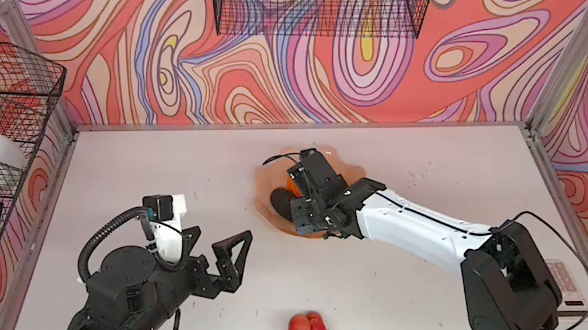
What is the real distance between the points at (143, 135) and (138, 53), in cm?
23.3
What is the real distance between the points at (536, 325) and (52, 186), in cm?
105.3
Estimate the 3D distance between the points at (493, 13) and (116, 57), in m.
0.84
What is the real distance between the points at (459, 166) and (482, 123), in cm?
20.1
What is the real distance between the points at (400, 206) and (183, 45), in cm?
68.2
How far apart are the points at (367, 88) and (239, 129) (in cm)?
34.1
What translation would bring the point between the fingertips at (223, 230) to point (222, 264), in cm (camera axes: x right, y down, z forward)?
1.1, 3.1, -9.7
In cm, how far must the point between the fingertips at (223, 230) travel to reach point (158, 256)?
13.0
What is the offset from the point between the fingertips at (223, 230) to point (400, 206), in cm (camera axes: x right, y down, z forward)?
24.2, -4.0, -7.0
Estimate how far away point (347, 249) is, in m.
1.01
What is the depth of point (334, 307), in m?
0.93
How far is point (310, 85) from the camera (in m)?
1.20
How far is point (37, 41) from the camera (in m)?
1.07
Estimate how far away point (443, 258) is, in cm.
58.4
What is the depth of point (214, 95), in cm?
121.1
